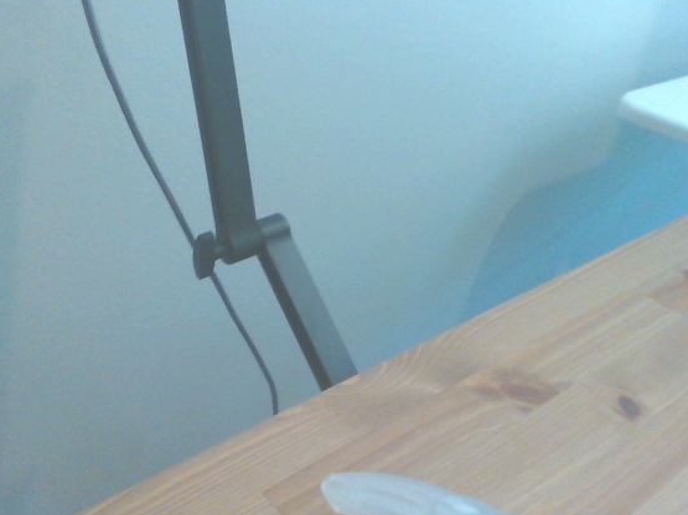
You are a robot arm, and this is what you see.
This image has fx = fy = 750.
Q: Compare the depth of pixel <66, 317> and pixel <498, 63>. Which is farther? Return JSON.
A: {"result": "pixel <498, 63>"}
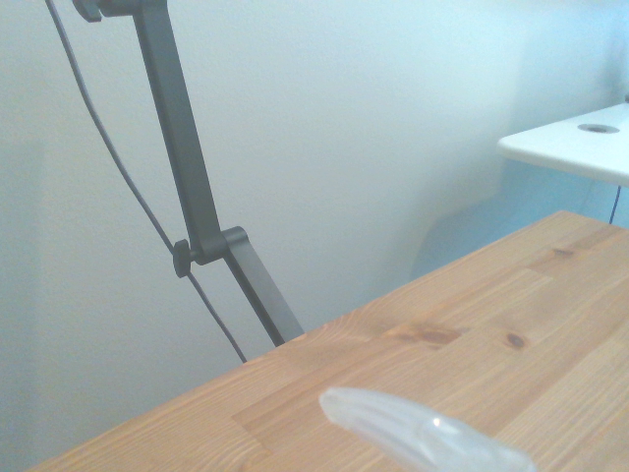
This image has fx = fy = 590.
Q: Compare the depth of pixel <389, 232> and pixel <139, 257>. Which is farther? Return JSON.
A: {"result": "pixel <389, 232>"}
